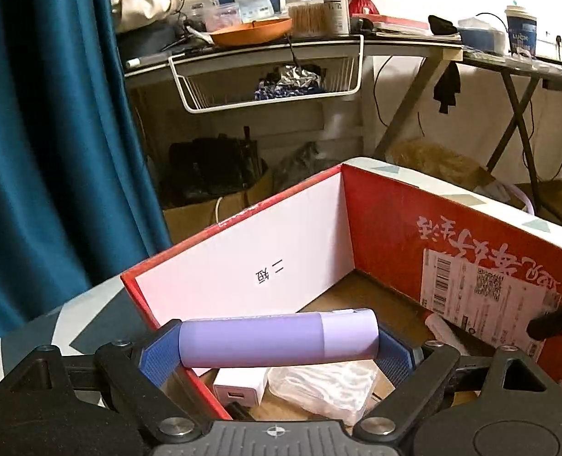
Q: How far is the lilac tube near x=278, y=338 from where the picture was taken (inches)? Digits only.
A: 5.0
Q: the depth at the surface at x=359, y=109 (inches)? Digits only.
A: 46.7
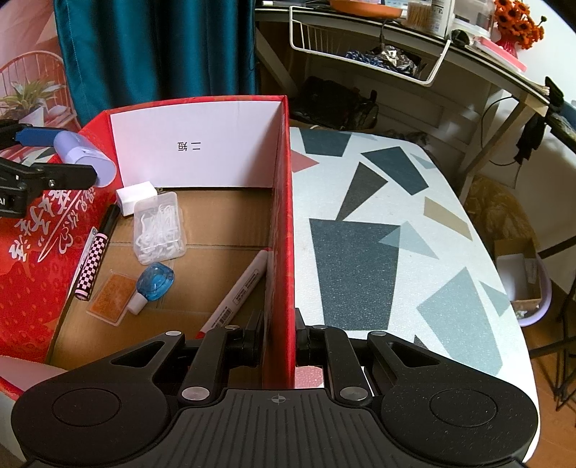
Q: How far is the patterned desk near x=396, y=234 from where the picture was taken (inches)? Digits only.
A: 12.4
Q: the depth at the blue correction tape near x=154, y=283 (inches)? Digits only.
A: 9.3
